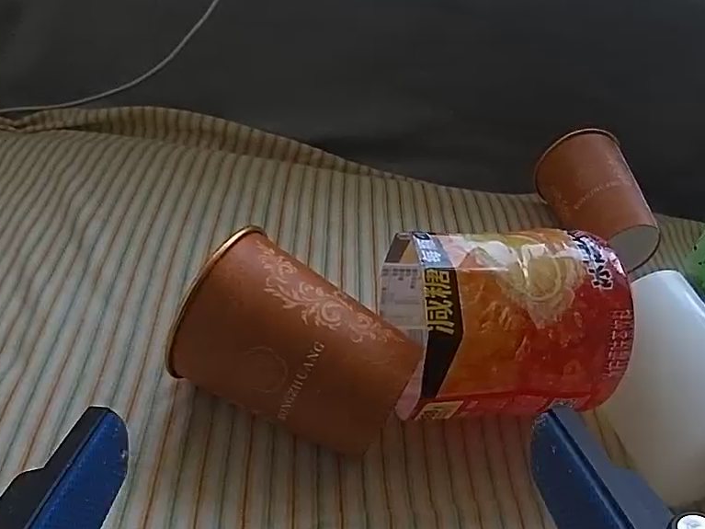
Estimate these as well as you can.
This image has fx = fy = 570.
- open gripper how much for the brown paper cup near (265,334) (mm)? A rough figure will do.
- 55 millimetres.
- How far does the brown paper cup near (265,334) sit from the grey backrest near (433,39) (mm)? A rough figure will do.
- 282 millimetres.
- How much length does the brown paper cup near (265,334) have (mm)? A rough figure will do.
- 83 millimetres.
